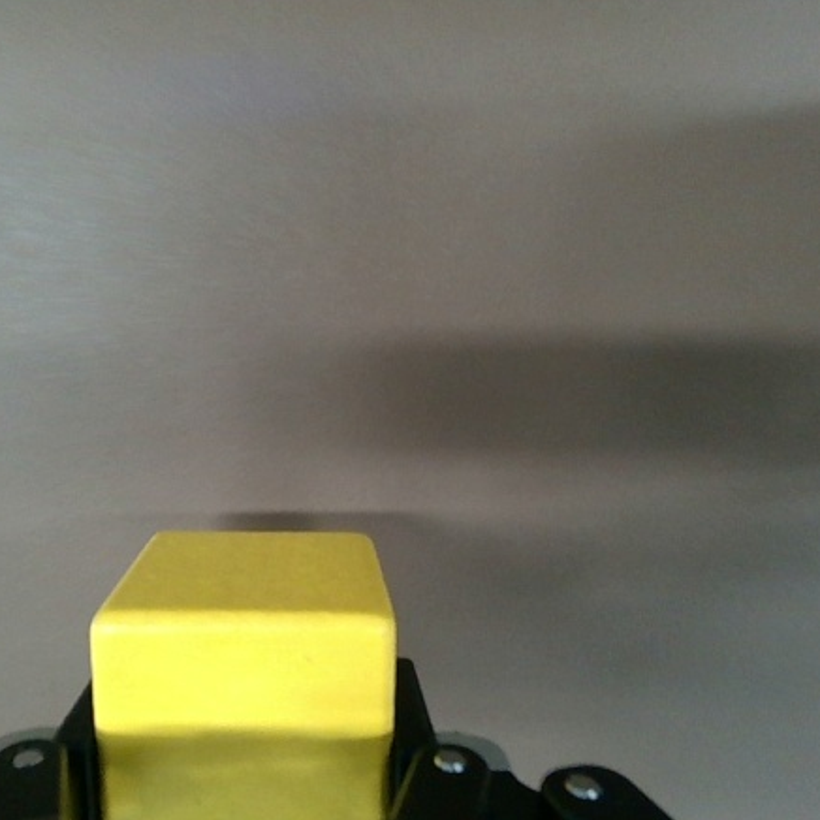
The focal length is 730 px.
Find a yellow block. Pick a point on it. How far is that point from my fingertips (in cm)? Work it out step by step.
Where the fingertips would meet: pixel (263, 698), depth ≈ 16.4 cm
Yellow block: pixel (241, 646), depth ≈ 12.4 cm
Ahead = object depth − fingertip depth = 12.4 − 16.4 = -4.0 cm
Right of the fingertips ≈ -0.1 cm
Down from the fingertips ≈ -2.4 cm
Total distance = √(ahead² + right² + down²) = √((-4.0)² + (-0.1)² + (-2.4)²) = 4.7 cm
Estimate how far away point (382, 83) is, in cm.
18.2
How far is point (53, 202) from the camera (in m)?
0.186
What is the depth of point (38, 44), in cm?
18.0
